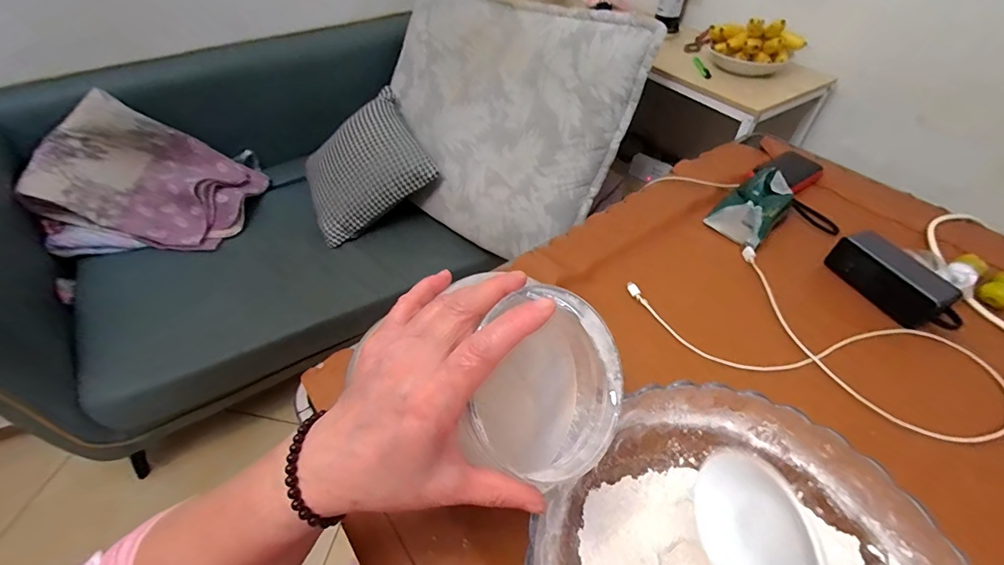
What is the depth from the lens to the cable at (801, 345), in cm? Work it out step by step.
Opposite edges: (628, 281), (973, 442)
True size across the view ≈ 46.5 cm
Size in pixels = √((973 - 628)² + (442 - 281)²) = 381 px
Focal length ≈ 430 px
Depth = focal length × true size / size in pixels = 430 × 46.5 / 381 = 52.5 cm
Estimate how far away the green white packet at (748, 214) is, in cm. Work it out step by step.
Opposite edges: (782, 173), (725, 237)
True size across the view ≈ 12.9 cm
Size in pixels = √((782 - 725)² + (237 - 173)²) = 86 px
Depth = focal length × true size / size in pixels = 430 × 12.9 / 86 = 64.5 cm
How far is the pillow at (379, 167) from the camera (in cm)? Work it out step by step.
Opposite edges: (317, 223), (422, 146)
True size across the view ≈ 37.1 cm
Size in pixels = √((422 - 317)² + (223 - 146)²) = 130 px
Depth = focal length × true size / size in pixels = 430 × 37.1 / 130 = 122.7 cm
